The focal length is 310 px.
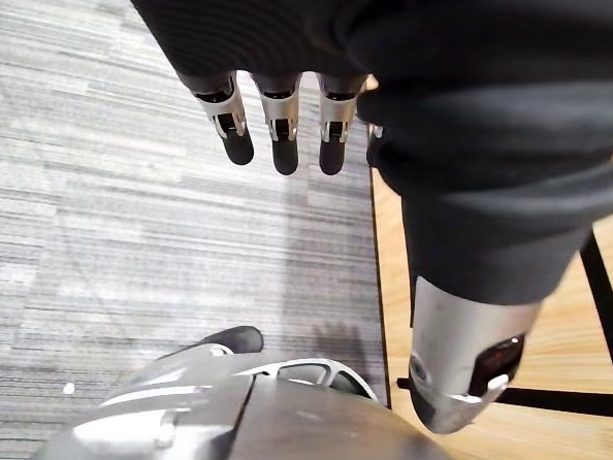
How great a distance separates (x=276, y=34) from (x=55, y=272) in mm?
660

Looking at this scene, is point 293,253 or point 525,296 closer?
point 525,296

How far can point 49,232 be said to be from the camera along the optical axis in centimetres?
58.1

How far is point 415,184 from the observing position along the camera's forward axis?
6.1 centimetres

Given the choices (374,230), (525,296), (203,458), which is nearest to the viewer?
(525,296)

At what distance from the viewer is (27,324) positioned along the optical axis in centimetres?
52.4

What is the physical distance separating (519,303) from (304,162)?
751mm

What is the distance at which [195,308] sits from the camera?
588 millimetres

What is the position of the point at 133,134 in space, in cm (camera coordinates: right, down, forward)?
(-36.6, -20.1, 68.8)

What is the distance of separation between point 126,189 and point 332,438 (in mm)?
658

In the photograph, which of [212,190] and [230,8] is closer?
[230,8]

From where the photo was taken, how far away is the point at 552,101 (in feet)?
0.148

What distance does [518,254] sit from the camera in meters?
0.059

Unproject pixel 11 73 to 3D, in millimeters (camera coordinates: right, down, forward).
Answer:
(-603, -319, 668)

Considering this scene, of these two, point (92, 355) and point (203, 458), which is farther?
point (92, 355)

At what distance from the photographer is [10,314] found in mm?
524

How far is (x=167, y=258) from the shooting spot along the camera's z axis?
2.004 ft

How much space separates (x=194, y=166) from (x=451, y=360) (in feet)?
2.287

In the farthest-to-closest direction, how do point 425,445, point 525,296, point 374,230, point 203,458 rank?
1. point 374,230
2. point 425,445
3. point 203,458
4. point 525,296

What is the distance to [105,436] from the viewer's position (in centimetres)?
13.0

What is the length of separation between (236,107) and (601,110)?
135 millimetres

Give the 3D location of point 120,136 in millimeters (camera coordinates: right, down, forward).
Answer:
(-388, -194, 679)

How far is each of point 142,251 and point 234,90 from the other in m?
0.555
